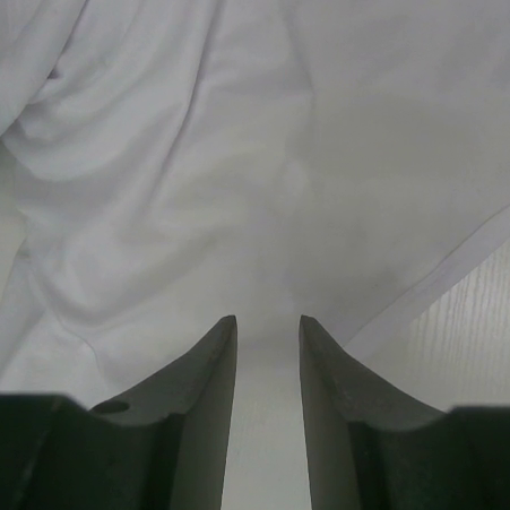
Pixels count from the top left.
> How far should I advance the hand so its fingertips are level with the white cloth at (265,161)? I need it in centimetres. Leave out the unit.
14.7
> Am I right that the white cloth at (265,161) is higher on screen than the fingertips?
yes
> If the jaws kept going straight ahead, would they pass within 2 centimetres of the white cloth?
no
